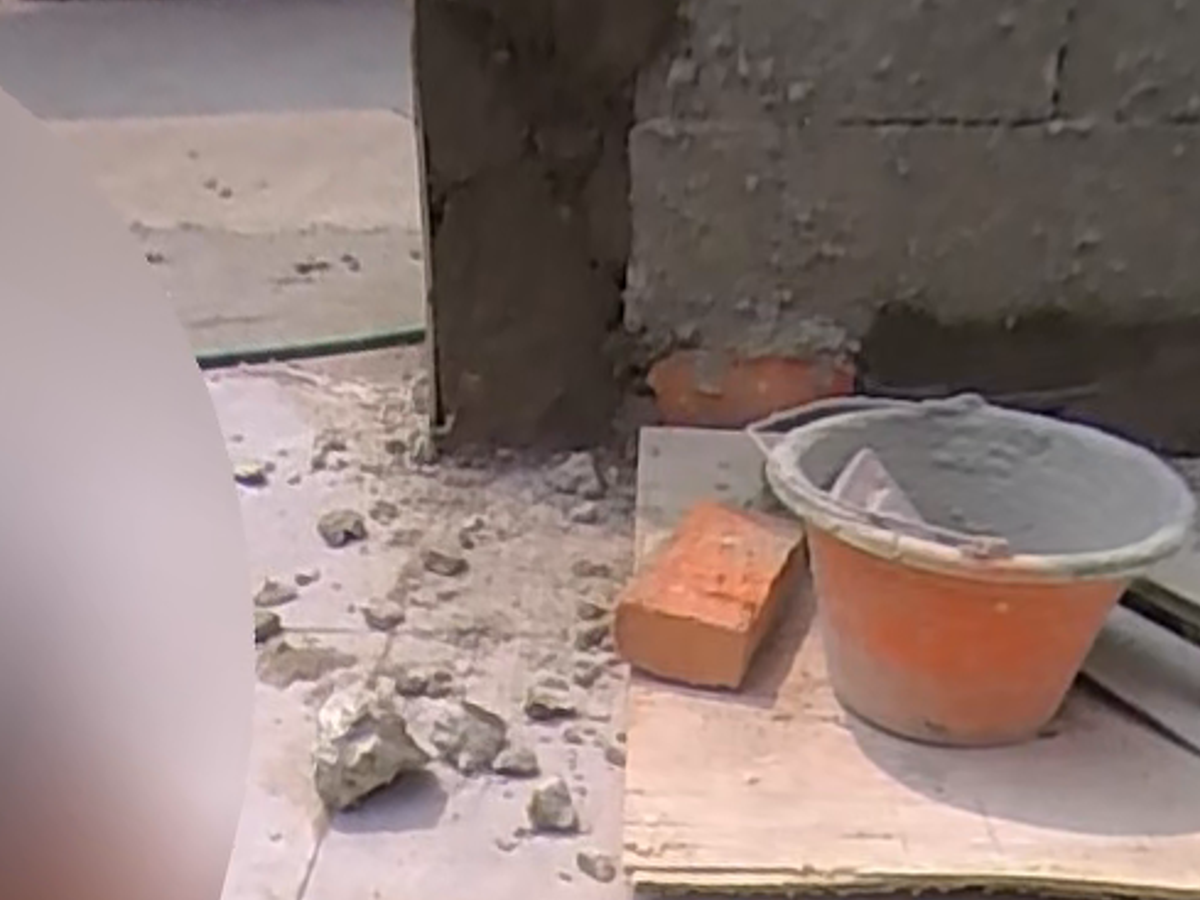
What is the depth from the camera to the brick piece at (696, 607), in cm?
104.2
